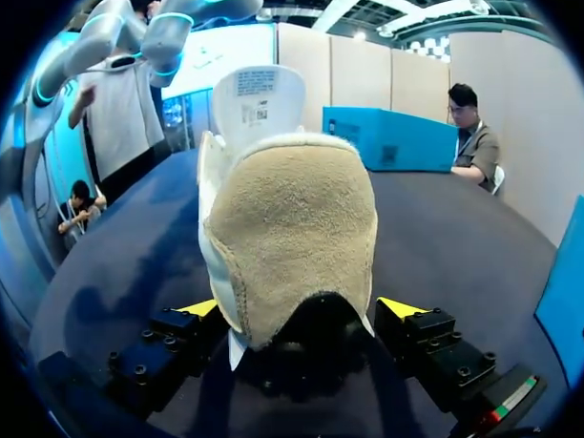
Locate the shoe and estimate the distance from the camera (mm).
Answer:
[289,242], 54 mm

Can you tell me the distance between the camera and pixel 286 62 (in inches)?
59.78

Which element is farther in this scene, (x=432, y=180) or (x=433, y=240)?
(x=432, y=180)

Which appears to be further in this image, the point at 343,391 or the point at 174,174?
the point at 174,174

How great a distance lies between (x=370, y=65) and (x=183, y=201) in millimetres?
2534

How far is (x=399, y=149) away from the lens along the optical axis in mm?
389

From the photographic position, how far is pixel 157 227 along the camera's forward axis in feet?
0.816

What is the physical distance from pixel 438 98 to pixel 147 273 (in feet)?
9.774

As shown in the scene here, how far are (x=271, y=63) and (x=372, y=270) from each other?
1917 millimetres

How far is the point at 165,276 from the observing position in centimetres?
16.8

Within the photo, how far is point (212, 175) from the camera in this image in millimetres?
124

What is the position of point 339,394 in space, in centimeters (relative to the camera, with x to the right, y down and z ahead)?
(2.6, 10.2, 8.1)

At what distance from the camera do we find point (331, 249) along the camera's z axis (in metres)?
0.056

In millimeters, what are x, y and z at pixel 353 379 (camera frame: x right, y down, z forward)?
(36, 97, 89)

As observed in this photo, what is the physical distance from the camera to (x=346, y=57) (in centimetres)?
167.1

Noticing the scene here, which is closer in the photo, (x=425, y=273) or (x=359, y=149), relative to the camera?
(x=425, y=273)

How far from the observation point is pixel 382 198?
0.295m

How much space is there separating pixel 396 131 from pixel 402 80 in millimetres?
2371
